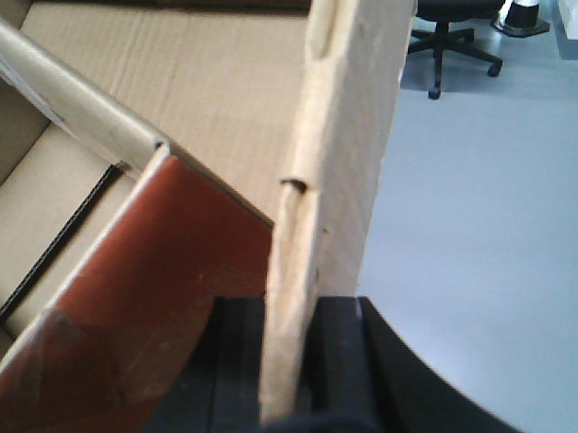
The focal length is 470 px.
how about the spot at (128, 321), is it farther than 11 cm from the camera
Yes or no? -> Yes.
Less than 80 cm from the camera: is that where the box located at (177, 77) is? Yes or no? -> Yes.
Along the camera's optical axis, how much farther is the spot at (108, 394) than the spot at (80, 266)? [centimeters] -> 3.3 cm.
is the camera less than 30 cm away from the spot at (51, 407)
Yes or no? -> Yes.
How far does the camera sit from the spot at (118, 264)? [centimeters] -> 14.6 cm.
